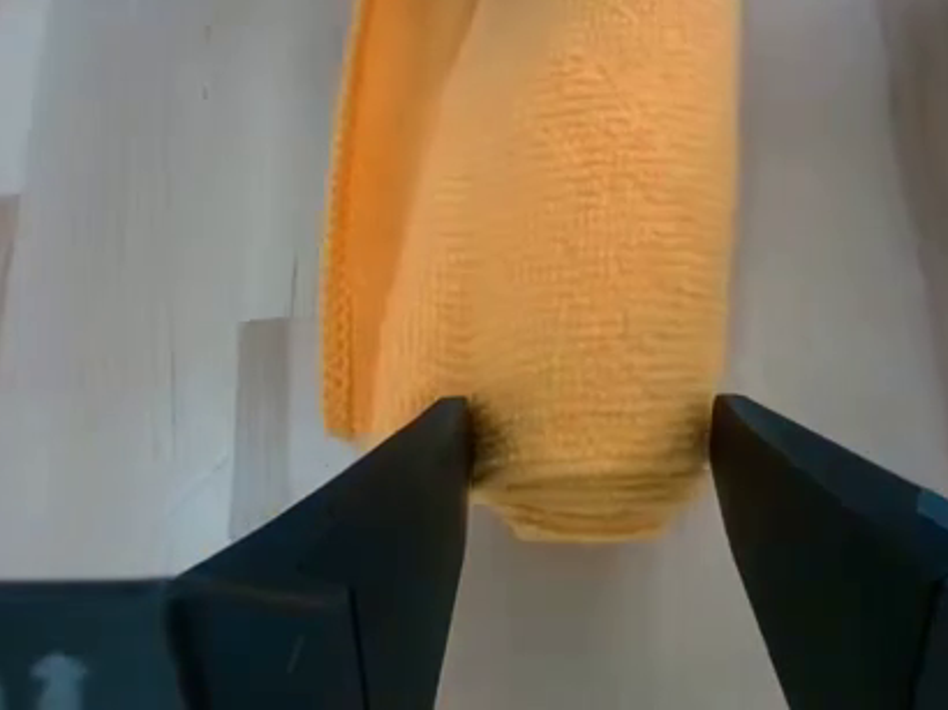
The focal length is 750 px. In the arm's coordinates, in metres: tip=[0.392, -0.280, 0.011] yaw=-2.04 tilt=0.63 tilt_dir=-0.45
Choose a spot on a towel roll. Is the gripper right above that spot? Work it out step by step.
Towel roll: pixel (576, 454)
Going straight down, the gripper lands at: (584, 432)
Gap right in the image: about -0.003 m
Gap up in the image: about -0.004 m
Image right, in the arm's axes = (cos(yaw), sin(yaw)) = (cos(-2.04), sin(-2.04)) = (-0.452, -0.892)
Image up, in the arm's axes = (-sin(yaw), cos(yaw)) = (0.892, -0.452)
Move = gap right * image right + gap up * image up = -0.003 * (-0.452, -0.892) + (-0.004) * (0.892, -0.452) = (-0.002, 0.004) m
Goal = tip + move = (0.392, -0.280) + (-0.002, 0.004) = (0.390, -0.276) m
Length of the move = sqrt((-0.002)^2 + 0.004^2) = 0.004 m
Lined up (within 0.02 m)? 0.004 < 0.02, so yes
